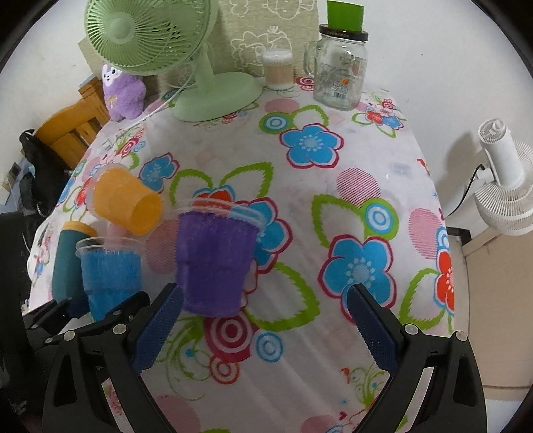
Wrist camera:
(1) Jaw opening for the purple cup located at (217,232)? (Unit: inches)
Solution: About 2in across.
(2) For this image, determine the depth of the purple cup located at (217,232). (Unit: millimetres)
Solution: 135mm from the camera.
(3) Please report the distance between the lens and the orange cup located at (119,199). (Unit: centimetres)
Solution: About 18cm from the camera.
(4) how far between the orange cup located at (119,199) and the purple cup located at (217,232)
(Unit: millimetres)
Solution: 133mm or so.
